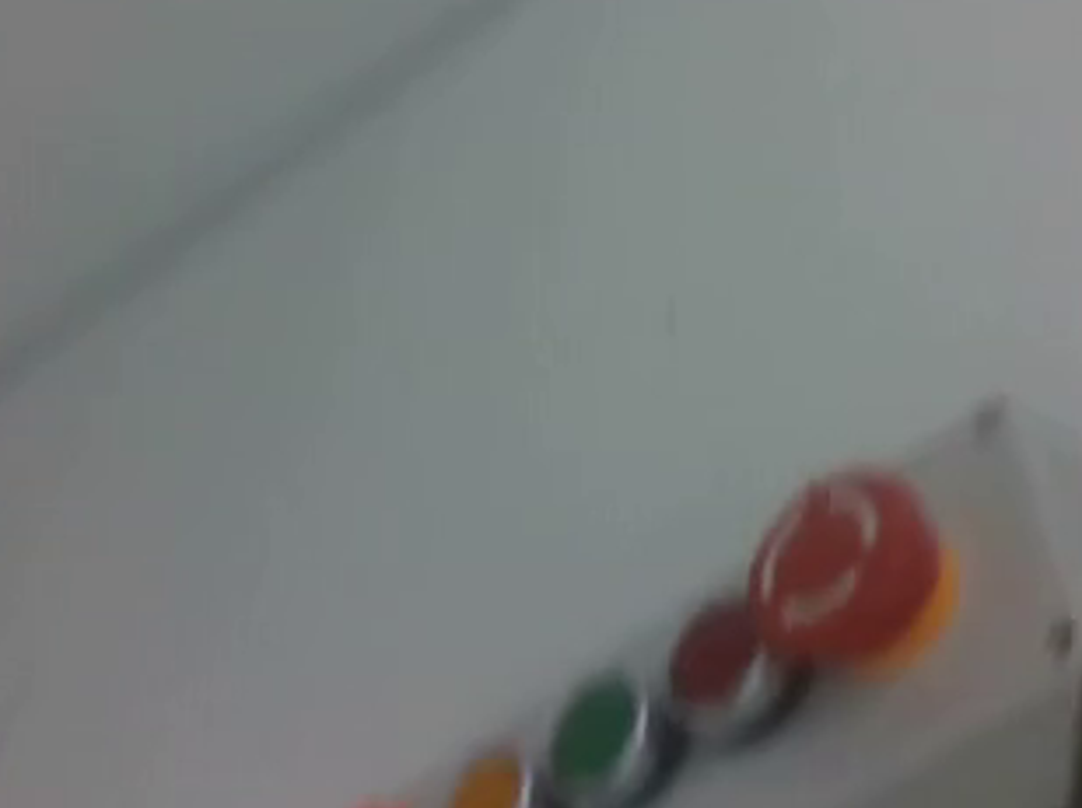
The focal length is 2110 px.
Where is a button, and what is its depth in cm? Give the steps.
Location: (849, 571)
Opposite edges: (750, 595), (940, 548)
Size in the image = sqrt((940 - 750)^2 + (595 - 548)^2) = 196 px
Real size ≈ 3.7 cm
Depth = focal length * real size / size in the image = 2110 * 3.7 / 196 = 39.8 cm
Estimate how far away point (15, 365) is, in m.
1.040
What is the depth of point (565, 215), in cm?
73.4
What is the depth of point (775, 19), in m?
0.695
